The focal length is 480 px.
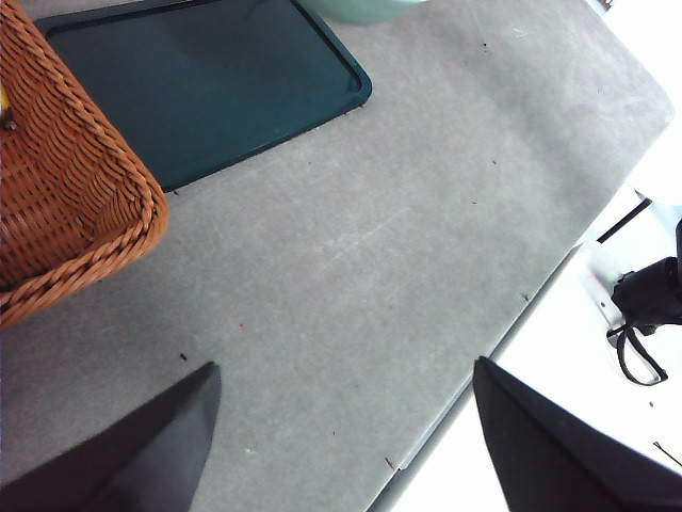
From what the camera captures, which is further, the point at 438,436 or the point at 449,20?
the point at 449,20

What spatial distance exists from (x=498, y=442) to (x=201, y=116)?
36.0 cm

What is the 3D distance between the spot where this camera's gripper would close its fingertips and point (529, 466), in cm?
4.7

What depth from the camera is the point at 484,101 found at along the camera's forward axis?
0.584 m

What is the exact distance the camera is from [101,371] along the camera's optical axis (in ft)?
0.950

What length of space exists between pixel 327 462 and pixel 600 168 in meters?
0.527

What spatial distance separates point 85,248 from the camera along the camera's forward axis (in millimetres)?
305

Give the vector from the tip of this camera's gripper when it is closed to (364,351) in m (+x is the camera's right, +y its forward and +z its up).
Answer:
(0.011, 0.248, -0.043)

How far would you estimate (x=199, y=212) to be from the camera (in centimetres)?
36.1

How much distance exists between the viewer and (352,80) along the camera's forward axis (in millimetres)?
491

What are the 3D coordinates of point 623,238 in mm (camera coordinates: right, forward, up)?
(332, 588, 22)

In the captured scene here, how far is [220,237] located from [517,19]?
59.0cm

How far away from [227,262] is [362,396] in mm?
139

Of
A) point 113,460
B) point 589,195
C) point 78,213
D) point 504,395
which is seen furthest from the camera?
point 589,195

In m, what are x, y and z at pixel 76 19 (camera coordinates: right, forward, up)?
(-0.212, 0.377, 0.184)

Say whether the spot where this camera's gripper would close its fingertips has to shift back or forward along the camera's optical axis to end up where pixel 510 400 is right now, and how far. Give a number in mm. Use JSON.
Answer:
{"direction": "back", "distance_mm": 26}

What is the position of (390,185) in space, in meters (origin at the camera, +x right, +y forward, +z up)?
(0.039, 0.458, 0.068)

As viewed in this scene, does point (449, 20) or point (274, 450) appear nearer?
point (274, 450)

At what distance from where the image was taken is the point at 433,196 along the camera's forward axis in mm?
477

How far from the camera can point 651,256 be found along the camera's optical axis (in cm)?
59.8

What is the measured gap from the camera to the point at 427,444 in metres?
0.363

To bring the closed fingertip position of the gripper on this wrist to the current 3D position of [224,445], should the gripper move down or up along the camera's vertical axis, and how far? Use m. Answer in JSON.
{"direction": "down", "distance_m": 0.087}

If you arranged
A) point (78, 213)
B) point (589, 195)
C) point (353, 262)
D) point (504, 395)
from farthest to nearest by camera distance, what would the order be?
point (589, 195) > point (353, 262) > point (78, 213) > point (504, 395)

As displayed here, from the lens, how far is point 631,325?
510mm

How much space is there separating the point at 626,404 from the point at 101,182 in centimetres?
48.6

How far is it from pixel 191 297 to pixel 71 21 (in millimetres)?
238

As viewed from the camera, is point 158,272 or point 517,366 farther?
point 517,366
